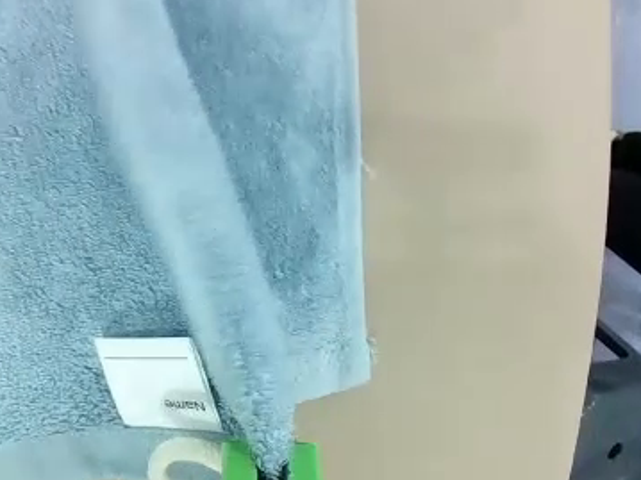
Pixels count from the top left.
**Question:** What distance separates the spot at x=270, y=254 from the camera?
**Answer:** 21.1 cm

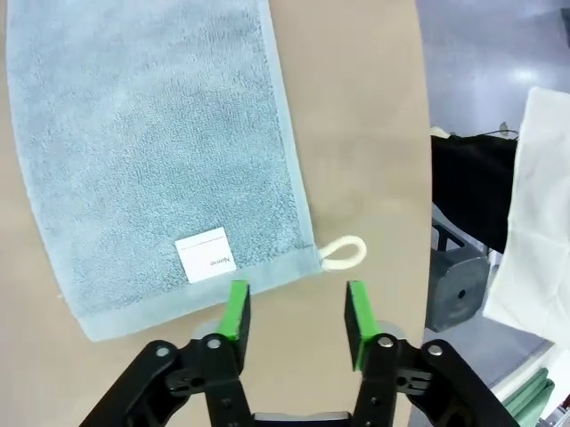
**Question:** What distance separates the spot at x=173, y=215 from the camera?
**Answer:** 18.9 cm

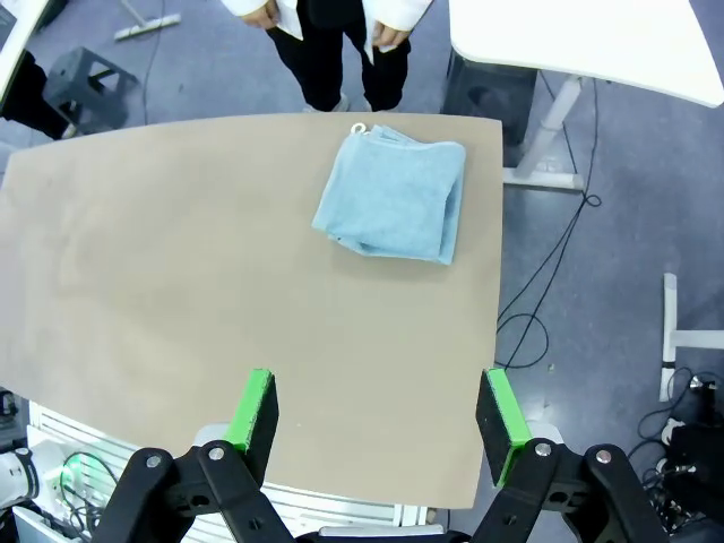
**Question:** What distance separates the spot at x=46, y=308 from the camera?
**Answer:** 68.0 cm

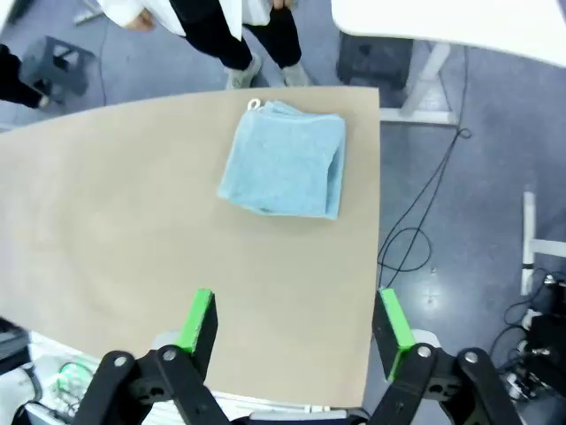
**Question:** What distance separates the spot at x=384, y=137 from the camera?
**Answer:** 138.7 cm

